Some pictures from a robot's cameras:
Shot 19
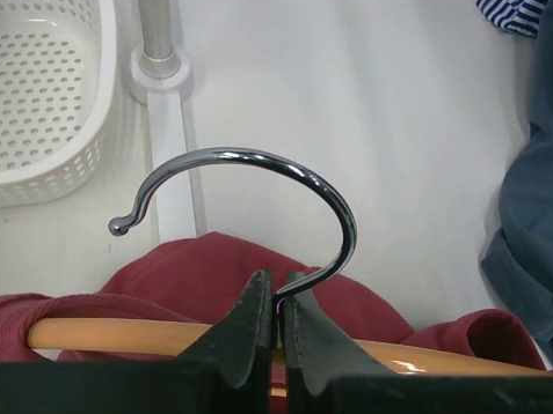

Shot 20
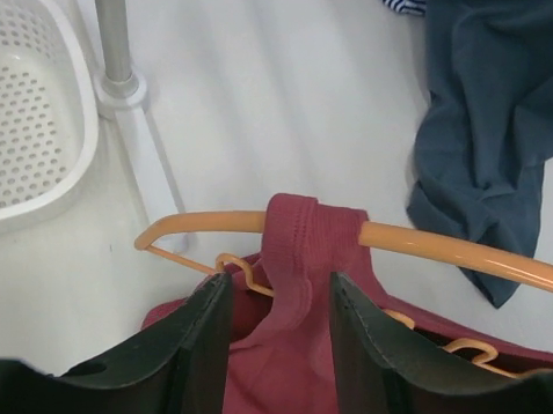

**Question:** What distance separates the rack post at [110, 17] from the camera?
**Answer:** 0.377 m

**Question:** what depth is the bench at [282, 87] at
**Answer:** 0.541 m

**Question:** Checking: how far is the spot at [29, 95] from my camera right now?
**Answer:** 0.470 m

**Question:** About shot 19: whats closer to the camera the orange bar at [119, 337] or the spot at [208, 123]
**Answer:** the orange bar at [119, 337]

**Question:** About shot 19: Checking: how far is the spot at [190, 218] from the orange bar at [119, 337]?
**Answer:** 0.227 m

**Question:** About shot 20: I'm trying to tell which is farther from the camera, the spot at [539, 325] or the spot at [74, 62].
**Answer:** the spot at [539, 325]

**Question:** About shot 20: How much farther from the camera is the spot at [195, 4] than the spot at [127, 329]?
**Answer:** 0.152 m

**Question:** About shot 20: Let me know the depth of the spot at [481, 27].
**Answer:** 0.510 m

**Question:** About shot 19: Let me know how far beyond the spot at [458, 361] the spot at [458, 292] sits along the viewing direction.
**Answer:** 0.242 m

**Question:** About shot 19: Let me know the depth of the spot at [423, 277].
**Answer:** 0.386 m

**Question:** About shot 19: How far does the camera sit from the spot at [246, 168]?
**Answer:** 0.409 m

